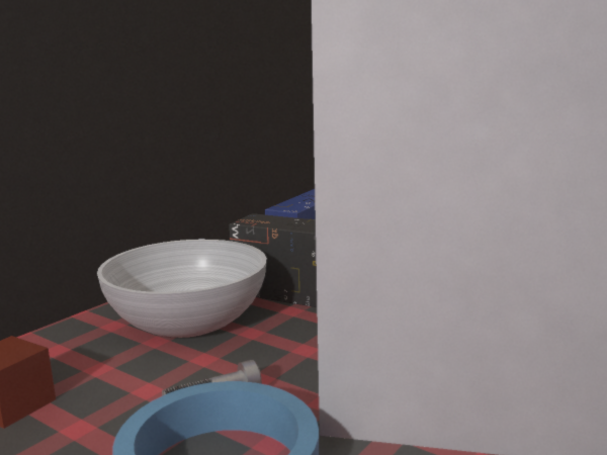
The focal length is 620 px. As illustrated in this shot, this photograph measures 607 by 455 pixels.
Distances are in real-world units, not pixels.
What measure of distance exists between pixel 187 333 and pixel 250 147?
76.1 cm

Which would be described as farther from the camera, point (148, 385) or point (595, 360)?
point (148, 385)

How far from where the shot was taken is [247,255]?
0.493 m

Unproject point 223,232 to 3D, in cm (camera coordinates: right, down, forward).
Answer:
(-14.6, 0.8, 112.4)

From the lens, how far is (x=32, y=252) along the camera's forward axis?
2.715 ft

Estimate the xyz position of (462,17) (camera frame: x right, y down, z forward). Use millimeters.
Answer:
(66, -87, 256)

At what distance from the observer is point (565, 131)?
0.259m

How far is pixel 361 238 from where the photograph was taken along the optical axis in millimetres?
291

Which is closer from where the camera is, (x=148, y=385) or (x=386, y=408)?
(x=386, y=408)

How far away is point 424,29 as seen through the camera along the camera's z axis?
0.855ft

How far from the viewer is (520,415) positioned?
29.8 centimetres

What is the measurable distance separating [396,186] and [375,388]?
104 mm

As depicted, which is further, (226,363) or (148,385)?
(226,363)

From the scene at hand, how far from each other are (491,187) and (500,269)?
38mm

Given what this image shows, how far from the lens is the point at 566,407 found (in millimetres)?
292

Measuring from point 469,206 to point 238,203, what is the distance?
2.930 feet

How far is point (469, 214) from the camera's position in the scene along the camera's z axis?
277 mm
